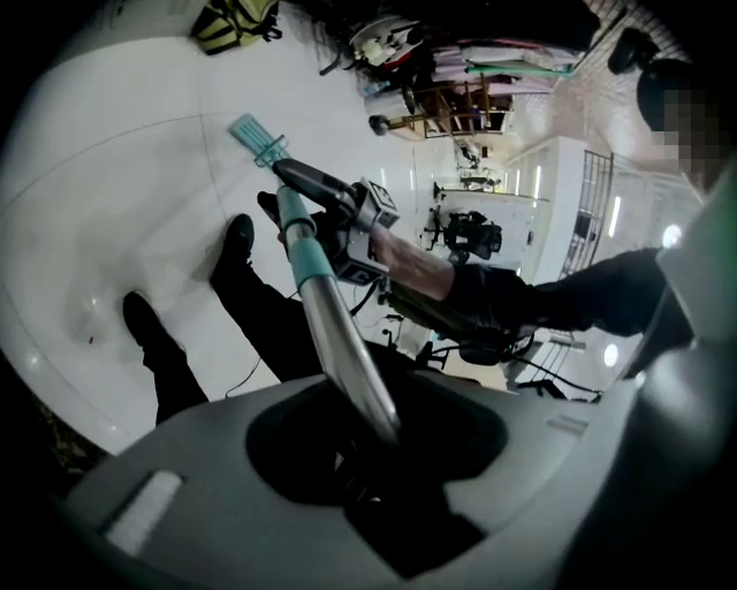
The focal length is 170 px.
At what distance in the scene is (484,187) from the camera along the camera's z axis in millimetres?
4268

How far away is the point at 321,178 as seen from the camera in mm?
189

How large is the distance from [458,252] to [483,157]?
4.244m

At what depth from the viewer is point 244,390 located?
62.9 cm

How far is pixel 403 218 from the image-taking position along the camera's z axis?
168.4 centimetres

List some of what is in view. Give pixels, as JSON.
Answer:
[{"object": "pole", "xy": [346, 340]}]

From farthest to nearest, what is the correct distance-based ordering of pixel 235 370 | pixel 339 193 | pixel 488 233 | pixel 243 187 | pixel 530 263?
1. pixel 530 263
2. pixel 488 233
3. pixel 235 370
4. pixel 243 187
5. pixel 339 193

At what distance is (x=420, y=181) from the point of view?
1909 mm

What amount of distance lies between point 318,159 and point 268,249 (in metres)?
0.498

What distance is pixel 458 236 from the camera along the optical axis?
215.6 cm

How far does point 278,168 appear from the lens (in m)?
0.159

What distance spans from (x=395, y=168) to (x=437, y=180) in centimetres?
173.0

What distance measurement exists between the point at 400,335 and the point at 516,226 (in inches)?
112.16

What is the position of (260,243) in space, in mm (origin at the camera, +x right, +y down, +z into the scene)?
(-417, -193, 590)

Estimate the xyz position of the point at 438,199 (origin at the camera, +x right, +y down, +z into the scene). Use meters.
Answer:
(1.135, -1.559, 2.566)

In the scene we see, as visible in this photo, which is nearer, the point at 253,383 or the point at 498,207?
the point at 253,383

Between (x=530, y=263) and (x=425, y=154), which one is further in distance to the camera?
(x=530, y=263)

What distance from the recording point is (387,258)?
0.254 m
